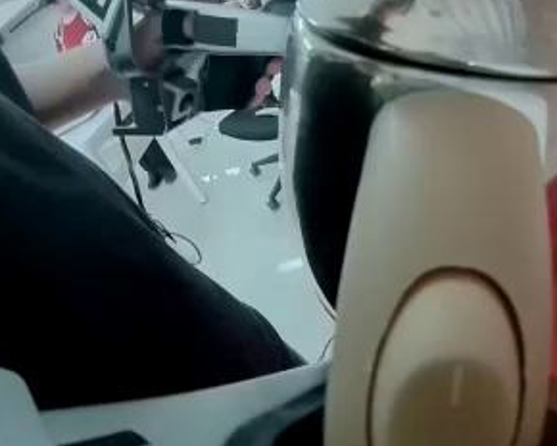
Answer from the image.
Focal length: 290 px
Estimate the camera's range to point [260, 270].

approx. 55.6 inches

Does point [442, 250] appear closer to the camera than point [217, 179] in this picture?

yes

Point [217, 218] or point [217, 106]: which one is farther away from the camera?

point [217, 218]

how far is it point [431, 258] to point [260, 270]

approx. 54.2 inches

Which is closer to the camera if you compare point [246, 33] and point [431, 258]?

point [431, 258]

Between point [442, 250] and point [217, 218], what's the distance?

approx. 69.6 inches

